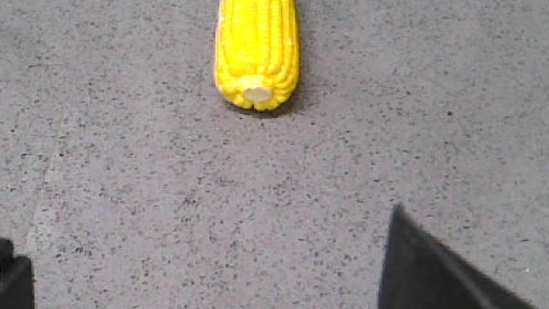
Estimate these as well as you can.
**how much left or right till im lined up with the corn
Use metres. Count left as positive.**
-0.034

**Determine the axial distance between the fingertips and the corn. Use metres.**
0.269

